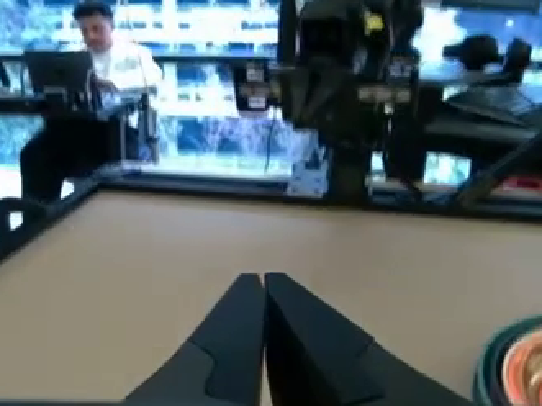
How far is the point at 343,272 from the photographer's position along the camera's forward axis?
0.565 m

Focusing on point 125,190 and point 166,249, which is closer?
point 166,249

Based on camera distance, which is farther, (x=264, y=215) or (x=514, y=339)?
(x=264, y=215)

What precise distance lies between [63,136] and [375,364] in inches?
90.41

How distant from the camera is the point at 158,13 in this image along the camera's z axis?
287.5 centimetres

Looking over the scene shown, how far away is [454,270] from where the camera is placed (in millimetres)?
583

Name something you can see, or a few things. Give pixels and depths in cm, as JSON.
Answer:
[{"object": "person", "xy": [128, 64], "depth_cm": 234.5}]

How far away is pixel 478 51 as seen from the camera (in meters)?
1.195

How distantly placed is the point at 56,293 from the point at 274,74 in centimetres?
30.2

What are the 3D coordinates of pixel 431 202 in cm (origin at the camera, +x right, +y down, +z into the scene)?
(20.7, -0.1, 72.4)

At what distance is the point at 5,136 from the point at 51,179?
1.099 meters

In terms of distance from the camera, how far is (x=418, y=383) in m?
0.065

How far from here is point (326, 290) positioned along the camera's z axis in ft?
1.731

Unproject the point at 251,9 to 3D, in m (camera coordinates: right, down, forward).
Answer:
(-0.114, -1.041, 2.847)

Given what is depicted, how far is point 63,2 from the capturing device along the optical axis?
2903 mm

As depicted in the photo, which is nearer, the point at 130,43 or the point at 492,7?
the point at 492,7

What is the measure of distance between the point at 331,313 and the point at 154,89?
2.422 meters

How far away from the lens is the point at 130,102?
2.153 meters
